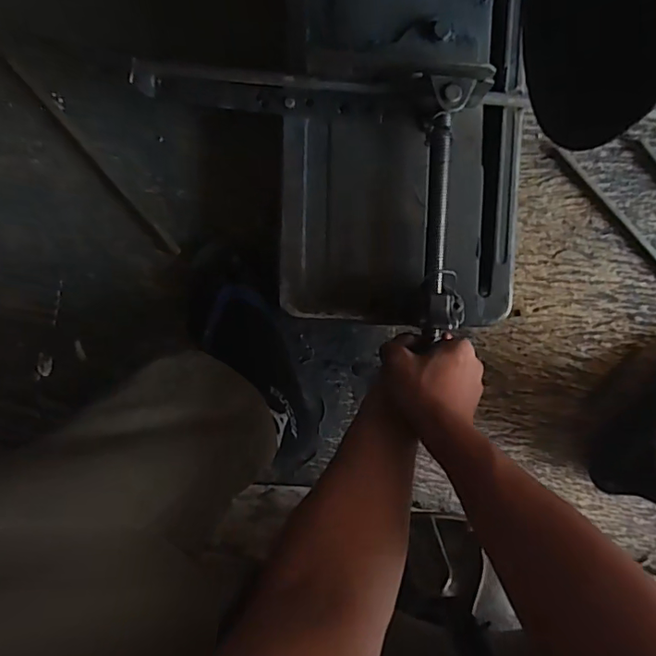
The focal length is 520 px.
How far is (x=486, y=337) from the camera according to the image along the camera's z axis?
63.3cm

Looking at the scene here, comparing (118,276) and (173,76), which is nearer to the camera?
(173,76)

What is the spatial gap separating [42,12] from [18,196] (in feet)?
0.670

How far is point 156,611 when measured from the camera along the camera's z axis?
1.136 ft

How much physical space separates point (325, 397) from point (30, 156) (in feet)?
1.440

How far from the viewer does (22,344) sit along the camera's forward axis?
62.2 cm

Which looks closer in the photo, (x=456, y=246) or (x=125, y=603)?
(x=125, y=603)

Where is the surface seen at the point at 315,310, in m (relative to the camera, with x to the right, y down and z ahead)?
(-0.013, -0.018, 0.565)

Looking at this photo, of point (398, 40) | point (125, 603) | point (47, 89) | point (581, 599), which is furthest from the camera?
point (47, 89)

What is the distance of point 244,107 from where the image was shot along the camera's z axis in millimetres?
550

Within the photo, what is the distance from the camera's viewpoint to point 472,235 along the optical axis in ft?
1.829

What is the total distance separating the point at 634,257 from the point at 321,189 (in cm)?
37.9

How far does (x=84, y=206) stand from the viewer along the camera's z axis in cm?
61.7

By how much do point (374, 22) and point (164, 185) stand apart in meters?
0.290

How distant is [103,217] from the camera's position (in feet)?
2.025

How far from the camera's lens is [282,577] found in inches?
12.42

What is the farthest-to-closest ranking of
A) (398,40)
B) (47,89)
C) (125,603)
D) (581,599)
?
(47,89) → (398,40) → (125,603) → (581,599)

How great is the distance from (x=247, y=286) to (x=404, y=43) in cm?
29.7

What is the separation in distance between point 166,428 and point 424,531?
1.159ft

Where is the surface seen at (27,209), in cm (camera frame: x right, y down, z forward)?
(-34.8, -13.7, 61.7)

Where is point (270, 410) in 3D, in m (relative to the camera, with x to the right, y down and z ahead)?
(-0.058, 0.083, 0.524)

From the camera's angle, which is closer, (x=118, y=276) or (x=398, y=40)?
(x=398, y=40)

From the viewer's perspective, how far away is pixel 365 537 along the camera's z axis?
355 mm
